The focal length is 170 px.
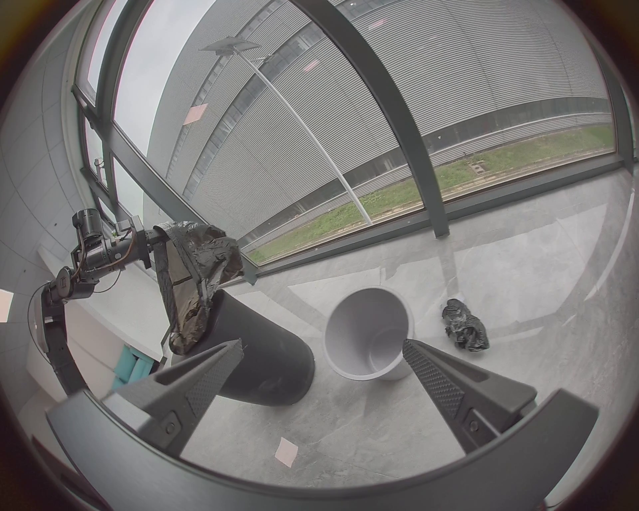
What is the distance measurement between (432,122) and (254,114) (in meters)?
0.707

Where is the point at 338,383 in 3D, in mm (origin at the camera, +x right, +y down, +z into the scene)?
(67, 446, 522)

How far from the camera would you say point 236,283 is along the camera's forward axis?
1809 mm

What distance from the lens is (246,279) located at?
144.8cm

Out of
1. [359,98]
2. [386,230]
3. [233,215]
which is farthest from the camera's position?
[233,215]

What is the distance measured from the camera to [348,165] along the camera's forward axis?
683 mm

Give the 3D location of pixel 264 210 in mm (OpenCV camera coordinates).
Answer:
(-333, -275, 1002)

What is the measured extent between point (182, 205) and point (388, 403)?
168.4 cm

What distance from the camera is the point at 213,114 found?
59.8 cm

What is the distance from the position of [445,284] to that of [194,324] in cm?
75.2

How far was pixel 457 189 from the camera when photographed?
0.597 m

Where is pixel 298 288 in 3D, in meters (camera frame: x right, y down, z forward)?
(-0.130, 0.200, 1.041)

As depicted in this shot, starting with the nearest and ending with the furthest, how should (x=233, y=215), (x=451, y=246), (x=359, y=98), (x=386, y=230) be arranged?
(x=359, y=98) < (x=451, y=246) < (x=386, y=230) < (x=233, y=215)

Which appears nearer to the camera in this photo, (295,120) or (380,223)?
(295,120)

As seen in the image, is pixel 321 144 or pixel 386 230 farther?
pixel 386 230

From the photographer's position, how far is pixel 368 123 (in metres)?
0.531

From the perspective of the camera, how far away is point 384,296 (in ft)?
1.349

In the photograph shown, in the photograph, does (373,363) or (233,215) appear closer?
(373,363)

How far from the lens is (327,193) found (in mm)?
820

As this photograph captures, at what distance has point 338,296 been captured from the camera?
0.801m

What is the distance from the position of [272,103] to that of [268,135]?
143 millimetres

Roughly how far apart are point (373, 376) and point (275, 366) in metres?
0.322

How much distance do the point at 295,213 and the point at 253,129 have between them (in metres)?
0.484
